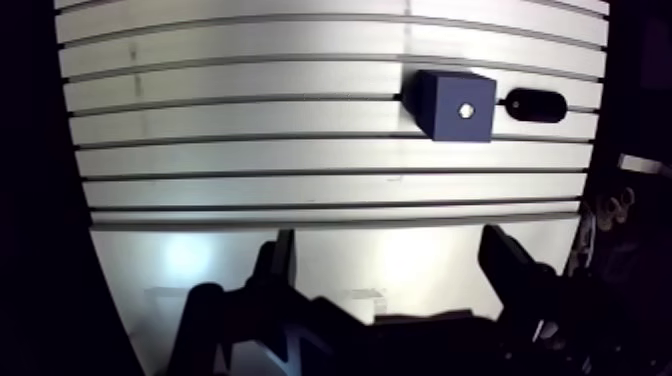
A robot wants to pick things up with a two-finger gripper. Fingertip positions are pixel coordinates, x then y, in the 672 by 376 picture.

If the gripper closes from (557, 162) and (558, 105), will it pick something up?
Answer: No

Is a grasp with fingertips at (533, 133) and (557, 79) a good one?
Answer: Yes

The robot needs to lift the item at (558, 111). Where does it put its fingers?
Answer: [[536, 75], [538, 137]]

